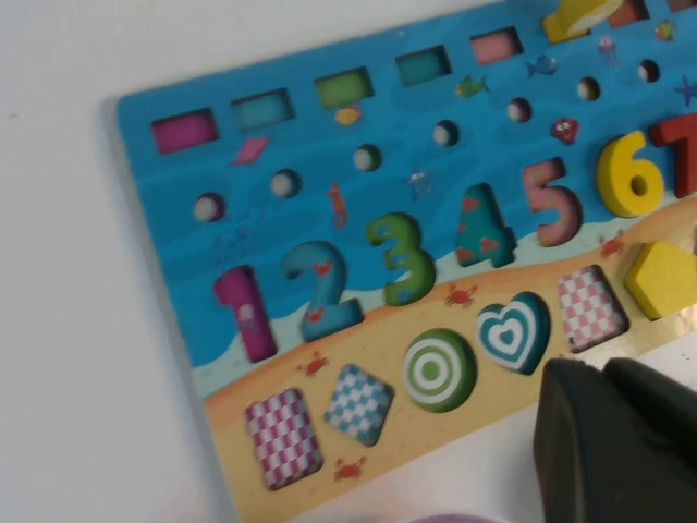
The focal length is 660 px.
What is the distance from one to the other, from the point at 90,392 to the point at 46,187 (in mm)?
85

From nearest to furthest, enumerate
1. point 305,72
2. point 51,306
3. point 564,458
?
1. point 564,458
2. point 51,306
3. point 305,72

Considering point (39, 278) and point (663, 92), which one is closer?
point (39, 278)

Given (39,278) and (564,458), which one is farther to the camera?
(39,278)

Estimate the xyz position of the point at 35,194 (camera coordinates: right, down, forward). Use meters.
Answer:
(-0.127, -0.029, 0.269)

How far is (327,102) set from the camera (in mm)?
304

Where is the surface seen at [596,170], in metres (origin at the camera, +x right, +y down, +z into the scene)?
(0.114, -0.045, 0.311)

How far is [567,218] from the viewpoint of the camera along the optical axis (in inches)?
12.17

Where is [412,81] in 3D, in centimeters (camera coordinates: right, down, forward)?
(2.9, -8.9, 31.5)

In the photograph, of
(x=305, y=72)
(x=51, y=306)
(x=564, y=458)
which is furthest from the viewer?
(x=305, y=72)

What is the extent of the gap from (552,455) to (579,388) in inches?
0.49

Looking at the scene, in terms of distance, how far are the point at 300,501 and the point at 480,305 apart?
11.5cm

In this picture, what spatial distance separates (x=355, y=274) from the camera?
29.1 centimetres

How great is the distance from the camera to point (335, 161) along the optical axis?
0.299 meters

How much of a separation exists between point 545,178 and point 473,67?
0.064 meters

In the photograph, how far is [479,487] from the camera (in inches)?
11.25

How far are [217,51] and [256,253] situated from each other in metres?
0.094

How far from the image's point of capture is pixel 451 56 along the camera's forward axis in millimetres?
320

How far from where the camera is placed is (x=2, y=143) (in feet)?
0.884

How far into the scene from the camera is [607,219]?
12.11 inches

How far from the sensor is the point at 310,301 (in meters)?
0.285

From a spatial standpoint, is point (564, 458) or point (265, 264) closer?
point (564, 458)

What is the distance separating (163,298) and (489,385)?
0.145 m
